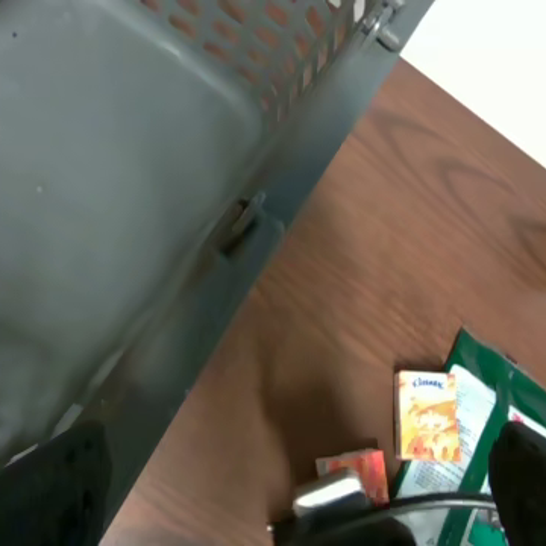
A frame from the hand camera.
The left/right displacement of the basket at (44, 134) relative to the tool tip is 196 millimeters left.
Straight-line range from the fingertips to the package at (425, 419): 353 millimeters.
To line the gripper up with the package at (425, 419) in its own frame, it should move 110 millimeters right and 223 millimeters down.
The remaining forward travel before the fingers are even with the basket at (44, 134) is 319 millimeters.
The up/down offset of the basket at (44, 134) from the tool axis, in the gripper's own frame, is 2 millimeters up.
